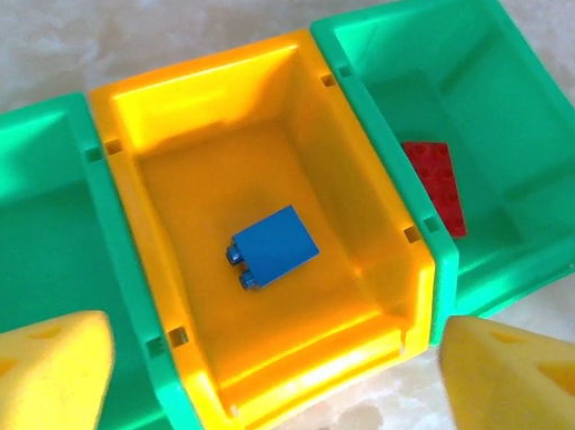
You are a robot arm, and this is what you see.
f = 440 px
### If I flick the red lego at column 435, row 186 sideways toward whichever left-or-right border of the image is farthest, does it go left or right?
Left

### If a vertical line swept across the image from left to right, which would it hit last: the red lego at column 435, row 186 or the blue lego at column 274, row 247?
The red lego

